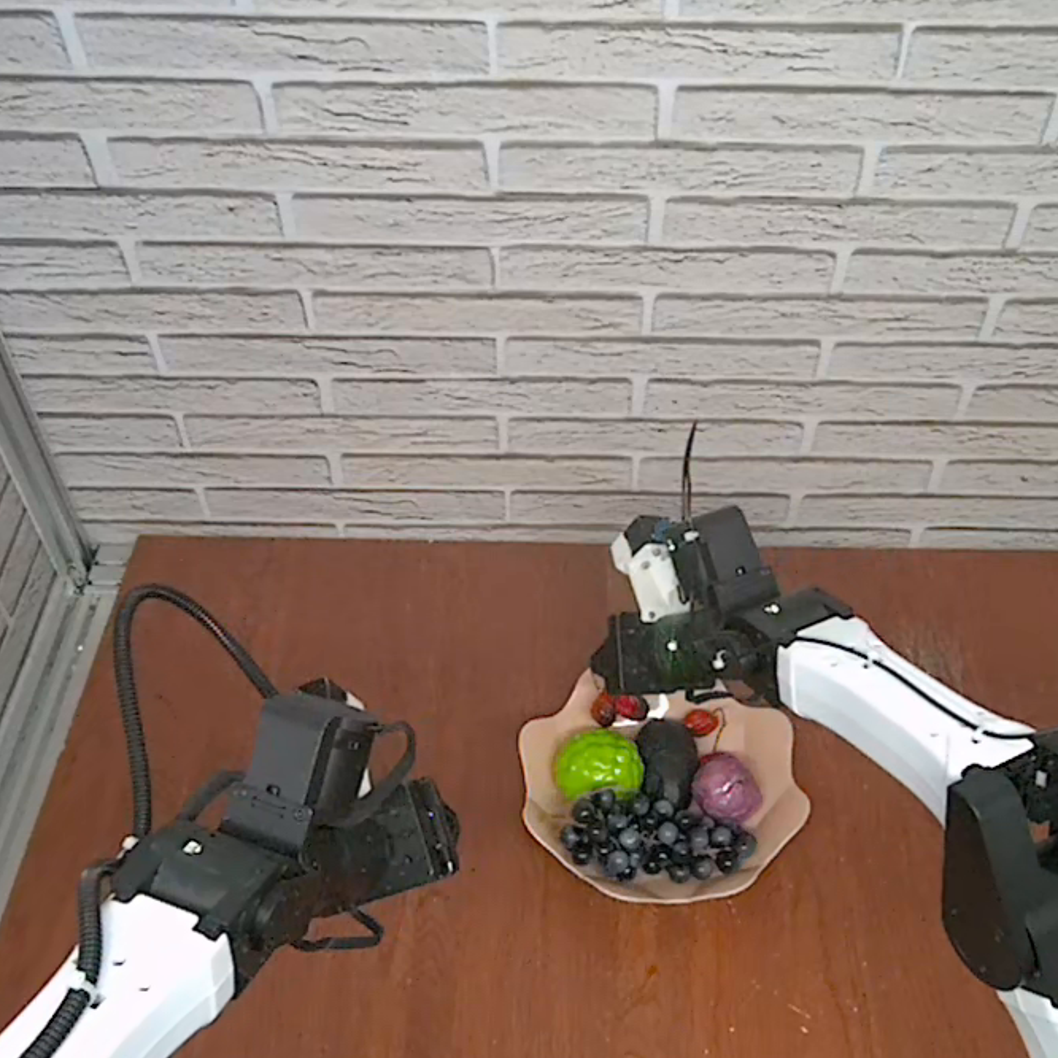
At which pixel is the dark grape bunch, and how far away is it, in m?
(628, 837), 0.919 m
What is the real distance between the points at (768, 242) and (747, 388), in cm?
15.4
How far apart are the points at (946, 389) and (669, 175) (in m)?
0.360
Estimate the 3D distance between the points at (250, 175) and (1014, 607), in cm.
87.1
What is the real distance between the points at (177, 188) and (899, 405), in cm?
69.7
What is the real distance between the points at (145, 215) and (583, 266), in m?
0.379
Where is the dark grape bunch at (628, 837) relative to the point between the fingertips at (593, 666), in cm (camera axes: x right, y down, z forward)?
2.6, 13.8, -11.1
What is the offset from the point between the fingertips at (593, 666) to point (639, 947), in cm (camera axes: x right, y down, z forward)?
3.7, 23.4, -7.6
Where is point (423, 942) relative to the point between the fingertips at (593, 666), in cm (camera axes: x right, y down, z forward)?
-14.3, 23.0, -7.3
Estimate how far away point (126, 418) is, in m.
1.146
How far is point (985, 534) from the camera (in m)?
1.275
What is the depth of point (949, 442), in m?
1.182
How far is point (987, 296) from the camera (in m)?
1.055
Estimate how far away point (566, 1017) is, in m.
0.917
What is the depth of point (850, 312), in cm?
107.0
